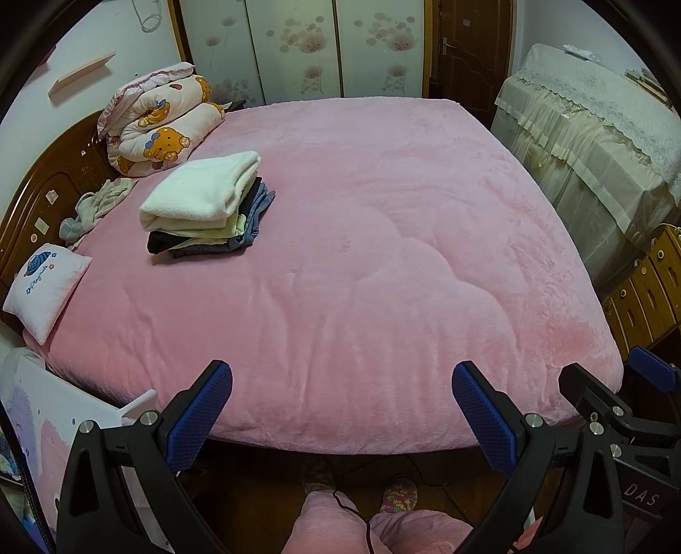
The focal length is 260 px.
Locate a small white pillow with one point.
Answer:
(43, 290)

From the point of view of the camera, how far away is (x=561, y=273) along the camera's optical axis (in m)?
0.51

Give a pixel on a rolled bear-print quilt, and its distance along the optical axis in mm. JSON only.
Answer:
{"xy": [166, 124], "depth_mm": 871}

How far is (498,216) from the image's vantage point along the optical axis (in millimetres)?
625

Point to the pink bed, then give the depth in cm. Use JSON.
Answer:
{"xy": [362, 256], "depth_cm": 56.5}

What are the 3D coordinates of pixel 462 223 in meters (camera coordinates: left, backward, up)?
(-0.319, -0.611, 0.168)

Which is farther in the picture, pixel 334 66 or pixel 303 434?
pixel 334 66

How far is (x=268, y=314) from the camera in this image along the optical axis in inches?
19.58

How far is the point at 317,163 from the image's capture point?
0.80 meters

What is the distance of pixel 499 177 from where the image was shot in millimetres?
722

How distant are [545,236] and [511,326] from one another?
35.8 centimetres

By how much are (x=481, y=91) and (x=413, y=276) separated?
2647 mm

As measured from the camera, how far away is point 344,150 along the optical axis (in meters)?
0.84

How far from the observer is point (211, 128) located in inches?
45.02

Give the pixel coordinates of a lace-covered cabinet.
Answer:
(596, 141)

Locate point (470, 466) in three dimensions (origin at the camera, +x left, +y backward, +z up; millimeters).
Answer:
(-502, -738, -679)

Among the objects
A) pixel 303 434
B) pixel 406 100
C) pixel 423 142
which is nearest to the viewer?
pixel 303 434

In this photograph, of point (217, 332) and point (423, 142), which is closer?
point (217, 332)

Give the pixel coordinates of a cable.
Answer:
[368, 527]

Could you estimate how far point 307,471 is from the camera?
0.77 m

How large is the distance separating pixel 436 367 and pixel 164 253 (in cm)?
72.3

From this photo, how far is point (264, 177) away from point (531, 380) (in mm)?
911

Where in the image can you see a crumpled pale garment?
(96,207)
